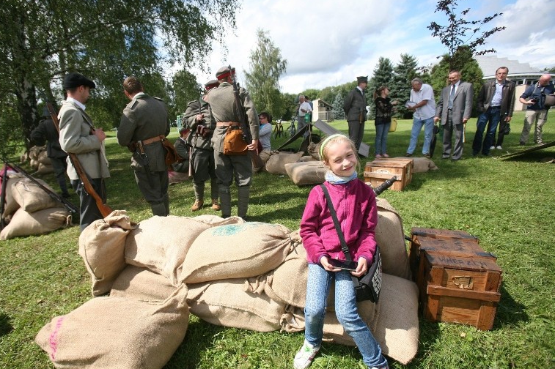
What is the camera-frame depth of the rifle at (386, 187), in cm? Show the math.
Edge pixels: (374, 193), (397, 177)
True size across the line of sight ≈ 22.8 cm
Size in pixels = √((397 − 374)² + (193 − 177)²) = 28 px
Focal length ≈ 300 px
Depth = focal length × true size / size in pixels = 300 × 22.8 / 28 = 244.3 cm
